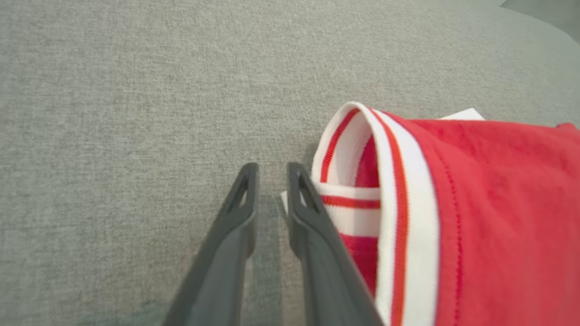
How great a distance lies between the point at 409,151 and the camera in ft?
0.31

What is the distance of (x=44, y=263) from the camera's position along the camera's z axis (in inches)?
3.27

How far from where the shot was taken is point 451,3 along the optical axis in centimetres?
30.5

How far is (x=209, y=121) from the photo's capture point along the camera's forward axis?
0.412 ft

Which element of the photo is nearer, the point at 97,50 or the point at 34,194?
the point at 34,194

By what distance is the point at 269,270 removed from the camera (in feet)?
0.36

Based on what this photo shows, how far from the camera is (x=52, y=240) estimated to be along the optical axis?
0.282 feet

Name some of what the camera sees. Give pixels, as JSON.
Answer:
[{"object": "folded red garment", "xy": [522, 236]}]

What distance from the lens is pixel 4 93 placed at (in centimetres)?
9.7

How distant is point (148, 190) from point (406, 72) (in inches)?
7.25

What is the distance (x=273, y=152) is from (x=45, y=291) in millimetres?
96

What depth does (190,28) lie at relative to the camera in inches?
5.76

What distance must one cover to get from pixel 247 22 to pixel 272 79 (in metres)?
0.04

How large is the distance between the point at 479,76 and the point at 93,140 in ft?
0.93

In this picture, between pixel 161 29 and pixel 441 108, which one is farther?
pixel 441 108

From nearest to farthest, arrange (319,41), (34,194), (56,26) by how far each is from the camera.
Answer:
(34,194), (56,26), (319,41)

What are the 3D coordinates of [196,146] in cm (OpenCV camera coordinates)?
(-3.9, -0.7, 11.8)

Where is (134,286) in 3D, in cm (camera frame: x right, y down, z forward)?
(-5.2, 4.1, 9.1)
